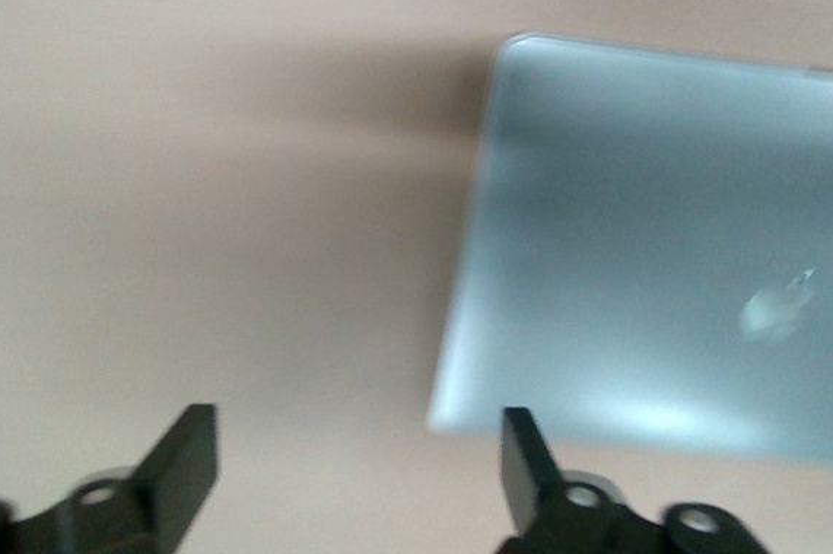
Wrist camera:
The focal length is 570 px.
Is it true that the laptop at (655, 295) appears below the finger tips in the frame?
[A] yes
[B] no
B
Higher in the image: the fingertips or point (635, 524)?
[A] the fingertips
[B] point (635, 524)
A
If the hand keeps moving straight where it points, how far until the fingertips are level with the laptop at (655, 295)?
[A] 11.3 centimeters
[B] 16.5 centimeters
A
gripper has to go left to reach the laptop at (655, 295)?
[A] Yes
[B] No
B
